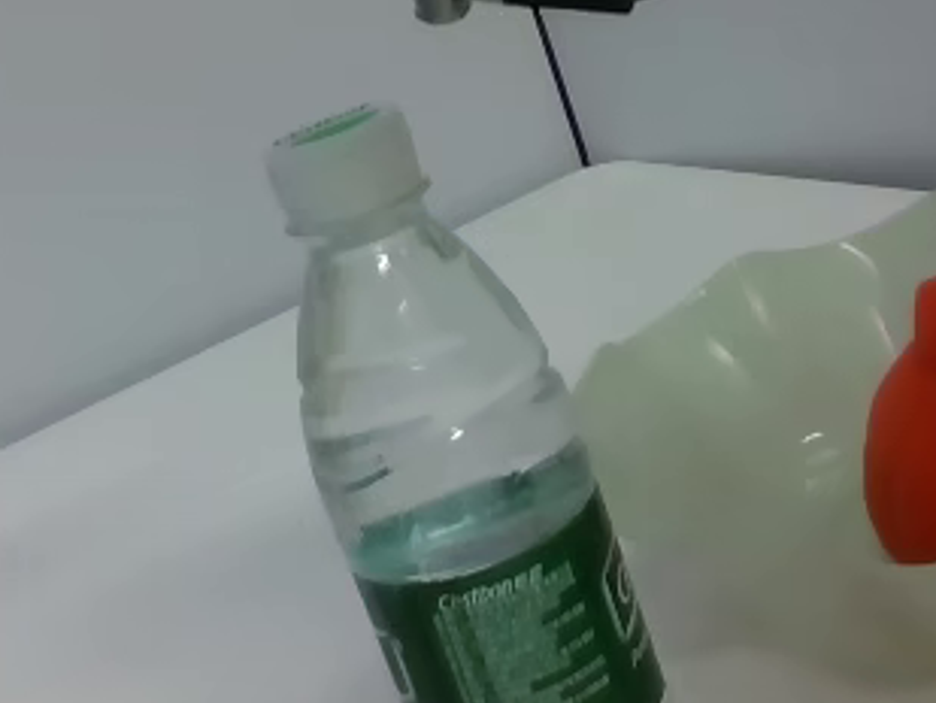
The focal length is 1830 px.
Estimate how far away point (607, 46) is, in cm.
93.9
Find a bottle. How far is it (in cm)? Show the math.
Location: (449, 465)
Edge pixels: (339, 539), (586, 454)
Apparent size = sqrt((586 - 339)^2 + (539 - 454)^2) = 261 px
True size ≈ 5.6 cm
Depth = focal length * true size / apparent size = 1830 * 5.6 / 261 = 39.3 cm
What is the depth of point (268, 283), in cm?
92.5
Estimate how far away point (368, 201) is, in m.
0.38
